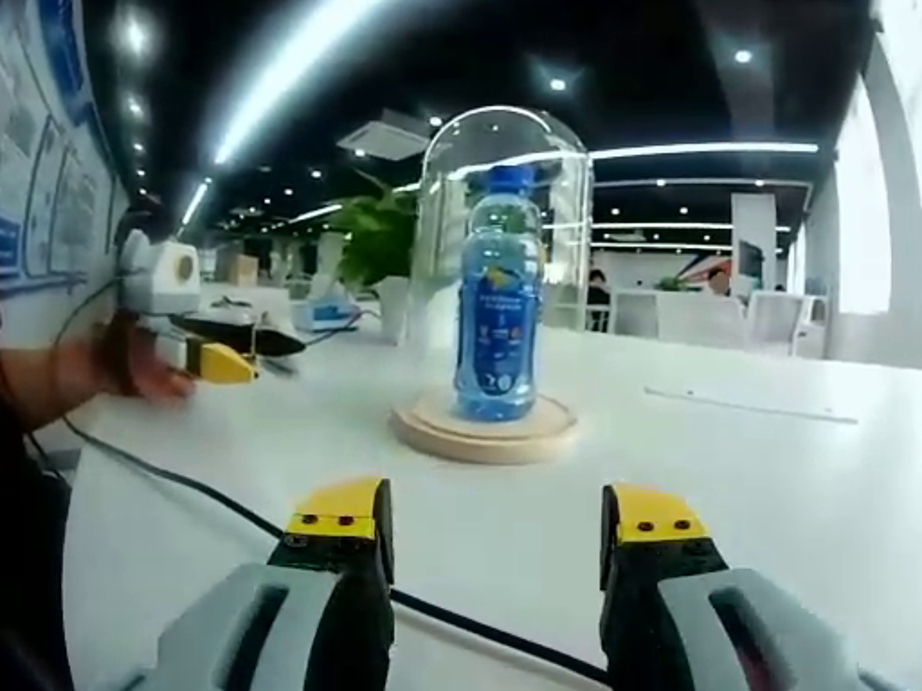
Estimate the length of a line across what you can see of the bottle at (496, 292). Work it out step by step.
Real size ≈ 6.2 cm
Endpoints: (460, 291), (539, 295)
Size in pixels = √((539 - 460)² + (295 - 291)²) = 79 px
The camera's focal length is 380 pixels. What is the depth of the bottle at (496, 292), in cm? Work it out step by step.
Depth = focal length × real size / size in pixels = 380 × 6.2 / 79 = 29.8 cm
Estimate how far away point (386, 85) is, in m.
3.064
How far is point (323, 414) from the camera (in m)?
0.306
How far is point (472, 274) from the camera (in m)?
0.293
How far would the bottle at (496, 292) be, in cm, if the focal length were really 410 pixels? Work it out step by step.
Depth = focal length × real size / size in pixels = 410 × 6.2 / 79 = 32.2 cm
